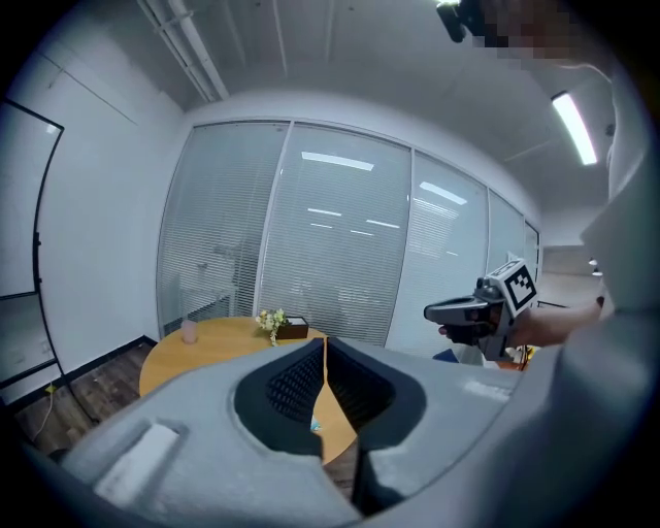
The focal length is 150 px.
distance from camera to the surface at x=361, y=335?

124.8 centimetres

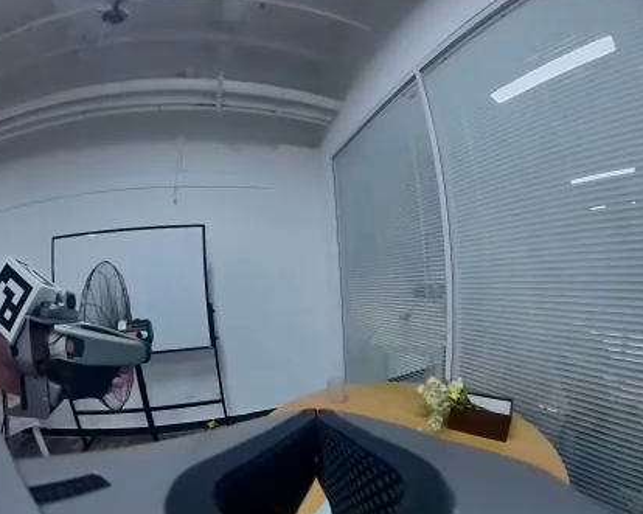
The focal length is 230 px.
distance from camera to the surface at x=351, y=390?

100.2 centimetres

